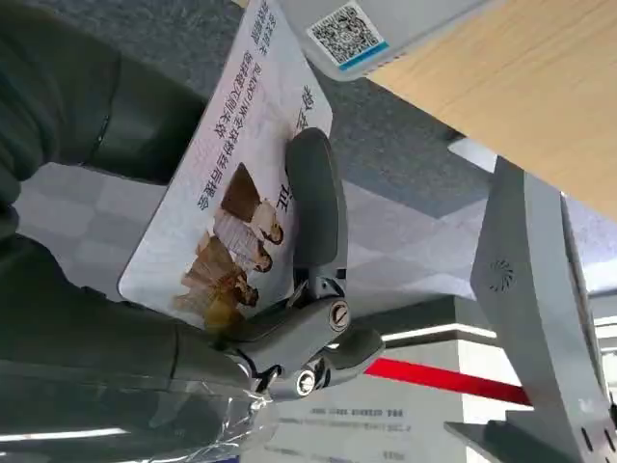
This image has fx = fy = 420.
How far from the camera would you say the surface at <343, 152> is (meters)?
1.53
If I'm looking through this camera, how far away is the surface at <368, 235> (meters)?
2.21
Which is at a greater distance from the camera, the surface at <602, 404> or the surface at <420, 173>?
surface at <420, 173>
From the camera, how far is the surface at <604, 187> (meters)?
0.30
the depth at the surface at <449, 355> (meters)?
3.05
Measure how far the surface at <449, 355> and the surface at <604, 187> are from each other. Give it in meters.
3.02
